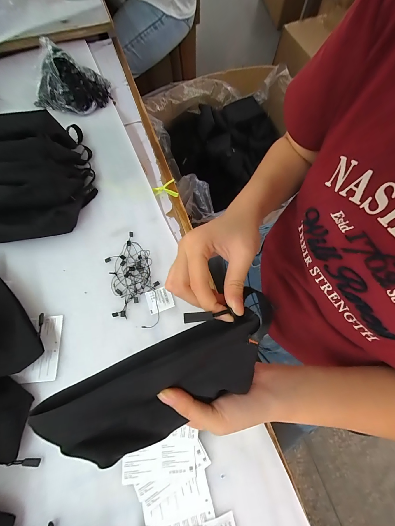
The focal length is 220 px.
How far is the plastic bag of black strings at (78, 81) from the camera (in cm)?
51.8
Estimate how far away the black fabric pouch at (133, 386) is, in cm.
19.7
